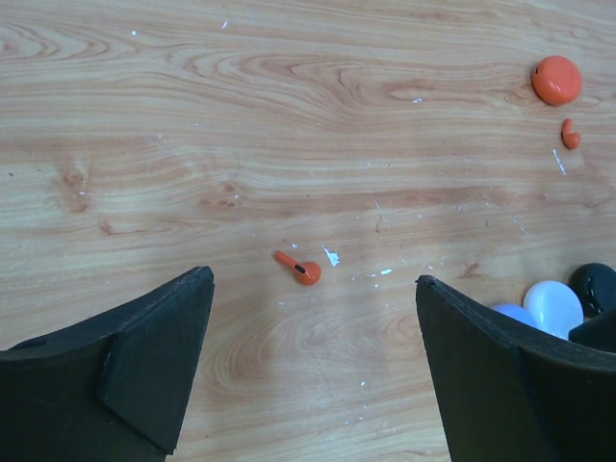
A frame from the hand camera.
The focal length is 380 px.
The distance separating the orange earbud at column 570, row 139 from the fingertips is 34.0 centimeters.
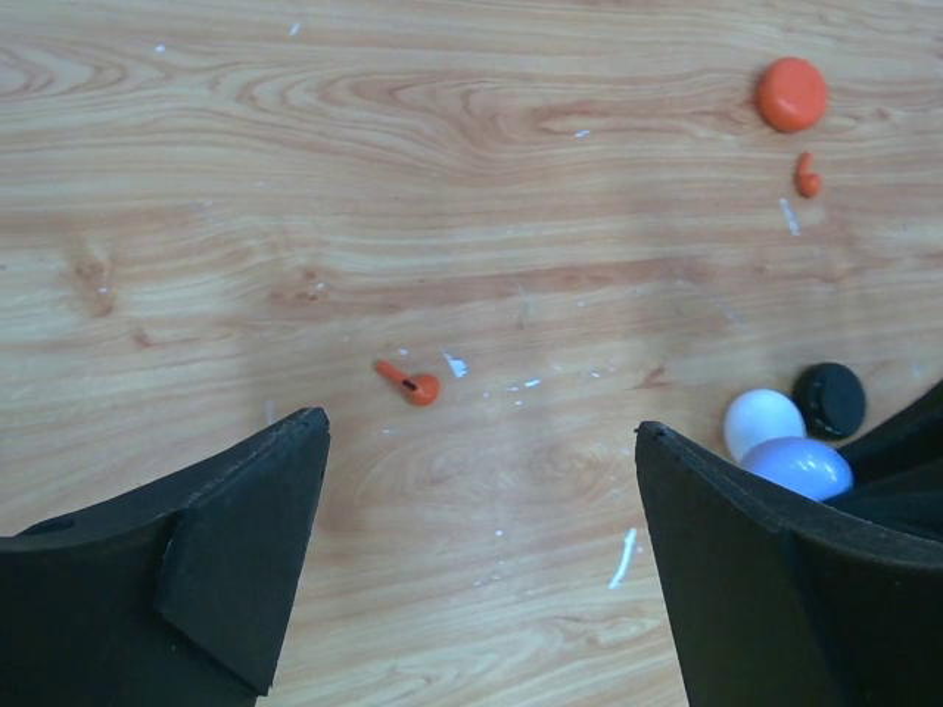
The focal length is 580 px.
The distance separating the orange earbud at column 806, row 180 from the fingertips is 34.6 centimeters.
